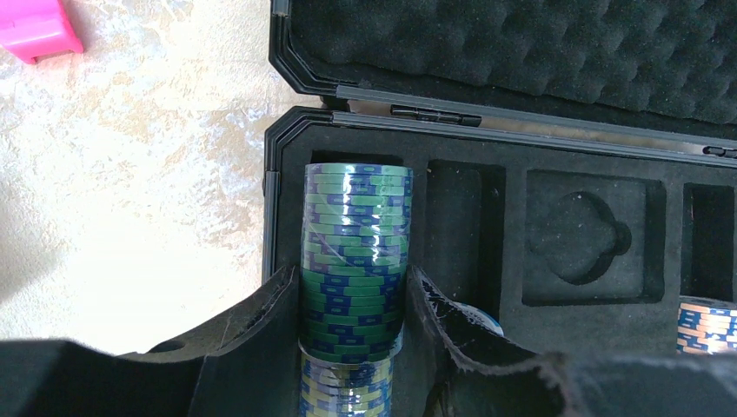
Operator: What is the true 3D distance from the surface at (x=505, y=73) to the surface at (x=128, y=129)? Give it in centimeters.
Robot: 18.1 cm
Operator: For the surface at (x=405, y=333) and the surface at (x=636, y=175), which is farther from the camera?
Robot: The surface at (x=636, y=175)
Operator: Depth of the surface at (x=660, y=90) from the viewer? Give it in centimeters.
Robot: 19.6 cm
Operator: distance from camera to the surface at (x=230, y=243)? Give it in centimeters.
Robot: 19.3 cm
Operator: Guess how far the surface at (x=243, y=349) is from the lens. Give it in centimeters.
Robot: 7.1 cm
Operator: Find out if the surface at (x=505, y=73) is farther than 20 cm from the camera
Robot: No
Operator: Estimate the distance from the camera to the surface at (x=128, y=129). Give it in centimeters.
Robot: 17.9 cm
